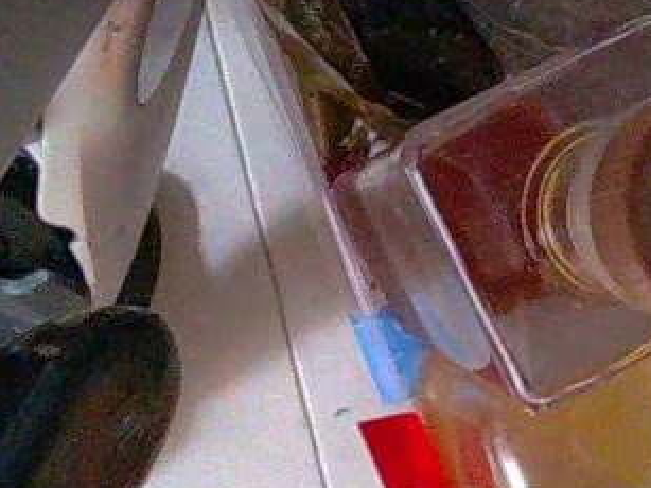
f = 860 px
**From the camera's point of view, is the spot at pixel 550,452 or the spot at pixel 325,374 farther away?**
The spot at pixel 325,374 is the farther one.

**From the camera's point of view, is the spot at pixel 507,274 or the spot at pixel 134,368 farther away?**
The spot at pixel 507,274 is the farther one.

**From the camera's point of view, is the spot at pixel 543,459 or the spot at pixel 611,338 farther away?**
The spot at pixel 543,459 is the farther one.

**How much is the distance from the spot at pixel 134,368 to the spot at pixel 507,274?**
Approximately 2.9 inches.

